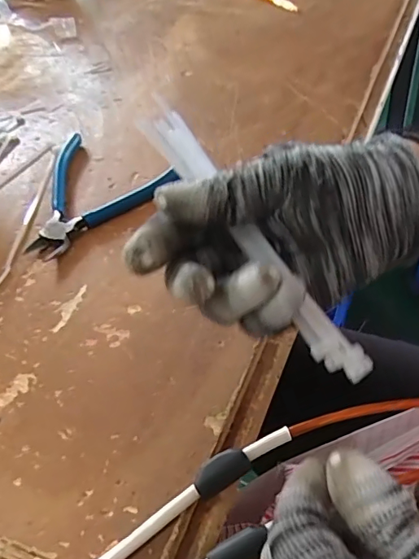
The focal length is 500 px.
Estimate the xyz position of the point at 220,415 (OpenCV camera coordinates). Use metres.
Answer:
(0.007, 0.083, 0.291)

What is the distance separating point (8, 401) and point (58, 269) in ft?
0.358

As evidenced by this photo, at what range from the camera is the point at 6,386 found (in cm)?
32.8

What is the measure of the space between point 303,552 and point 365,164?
0.553ft

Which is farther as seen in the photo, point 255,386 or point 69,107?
point 69,107

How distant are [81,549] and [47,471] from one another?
5.2cm

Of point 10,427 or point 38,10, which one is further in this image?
point 38,10

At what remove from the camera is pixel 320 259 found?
0.240m

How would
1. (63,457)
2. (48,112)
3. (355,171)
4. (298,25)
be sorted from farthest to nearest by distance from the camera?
(298,25) > (48,112) > (63,457) > (355,171)

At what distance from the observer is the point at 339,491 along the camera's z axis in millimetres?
165

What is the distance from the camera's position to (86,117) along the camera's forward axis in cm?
52.4

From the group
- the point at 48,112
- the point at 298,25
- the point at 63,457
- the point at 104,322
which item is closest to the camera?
the point at 63,457

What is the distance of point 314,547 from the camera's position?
0.150m

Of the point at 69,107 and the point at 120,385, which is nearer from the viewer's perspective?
the point at 120,385

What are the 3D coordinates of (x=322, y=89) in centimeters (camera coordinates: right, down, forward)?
(11.3, -18.2, 50.5)

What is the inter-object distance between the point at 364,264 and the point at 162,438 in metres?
0.152

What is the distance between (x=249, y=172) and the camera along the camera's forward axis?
0.756 feet

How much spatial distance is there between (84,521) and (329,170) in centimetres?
21.8

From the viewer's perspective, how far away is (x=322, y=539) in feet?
0.501

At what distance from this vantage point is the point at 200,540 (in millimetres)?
257

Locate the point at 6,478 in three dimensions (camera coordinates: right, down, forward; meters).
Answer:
(-0.115, 0.115, 0.285)

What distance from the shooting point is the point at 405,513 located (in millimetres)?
154

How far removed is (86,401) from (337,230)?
0.187 meters
